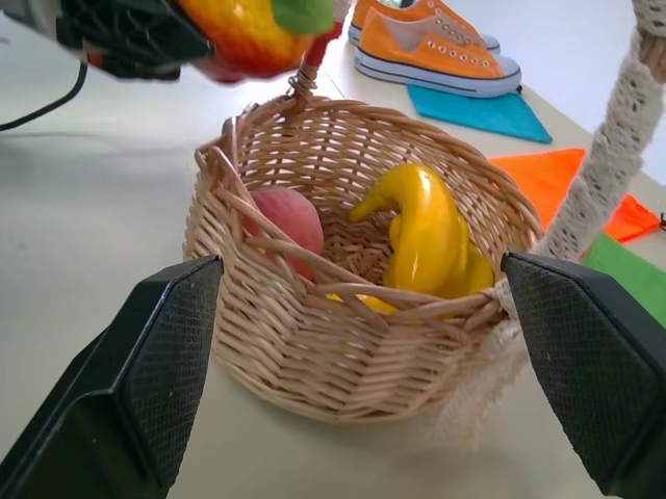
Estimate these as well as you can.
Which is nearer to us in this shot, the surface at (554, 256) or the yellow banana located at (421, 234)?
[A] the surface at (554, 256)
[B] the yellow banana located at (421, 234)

[A] the surface at (554, 256)

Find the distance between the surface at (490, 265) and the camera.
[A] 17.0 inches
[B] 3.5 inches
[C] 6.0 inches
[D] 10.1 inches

[D] 10.1 inches

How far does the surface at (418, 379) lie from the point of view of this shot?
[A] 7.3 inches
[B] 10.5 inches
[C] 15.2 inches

[A] 7.3 inches

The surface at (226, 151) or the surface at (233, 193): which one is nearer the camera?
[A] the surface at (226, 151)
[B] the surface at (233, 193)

[B] the surface at (233, 193)

